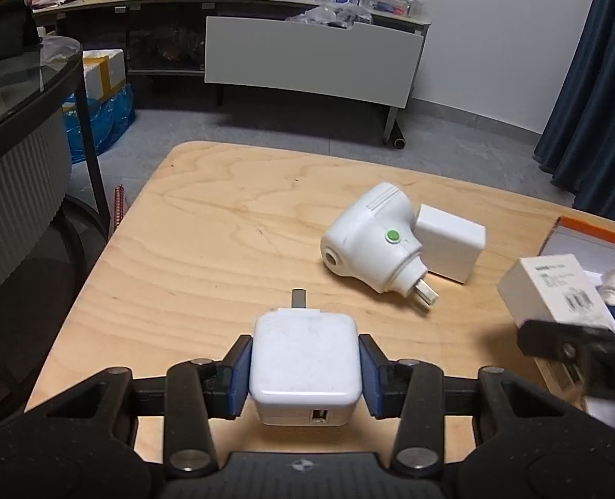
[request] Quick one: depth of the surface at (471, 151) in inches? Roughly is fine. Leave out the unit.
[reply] 55
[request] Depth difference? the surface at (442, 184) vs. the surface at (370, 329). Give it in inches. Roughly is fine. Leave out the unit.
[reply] 6
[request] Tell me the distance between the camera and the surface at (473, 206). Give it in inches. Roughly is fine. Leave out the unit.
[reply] 14
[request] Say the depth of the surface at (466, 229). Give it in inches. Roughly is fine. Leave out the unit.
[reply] 10
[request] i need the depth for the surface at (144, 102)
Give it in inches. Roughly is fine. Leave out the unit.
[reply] 52
